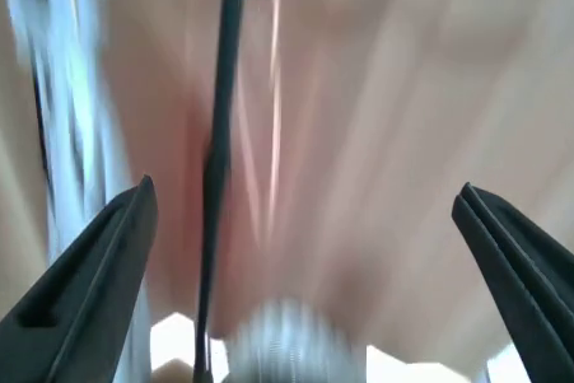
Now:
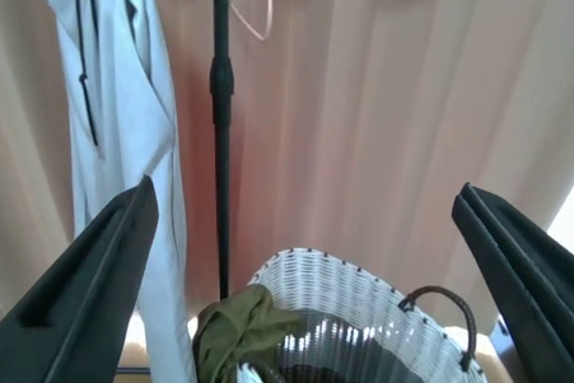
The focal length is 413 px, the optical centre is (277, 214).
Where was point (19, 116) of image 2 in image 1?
out of view
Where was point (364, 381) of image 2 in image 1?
out of view
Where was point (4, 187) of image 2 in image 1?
out of view
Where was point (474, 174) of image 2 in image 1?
hidden
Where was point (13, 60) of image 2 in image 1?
out of view
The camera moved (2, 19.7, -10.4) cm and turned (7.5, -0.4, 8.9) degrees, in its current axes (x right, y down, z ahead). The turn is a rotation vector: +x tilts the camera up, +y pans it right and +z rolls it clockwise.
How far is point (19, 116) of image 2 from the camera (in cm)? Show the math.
Match in image 1: out of view, so can't triangulate
Estimated depth ≈ 75.9 cm
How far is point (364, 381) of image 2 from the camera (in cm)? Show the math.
Match in image 1: out of view, so can't triangulate
Estimated depth ≈ 84.9 cm
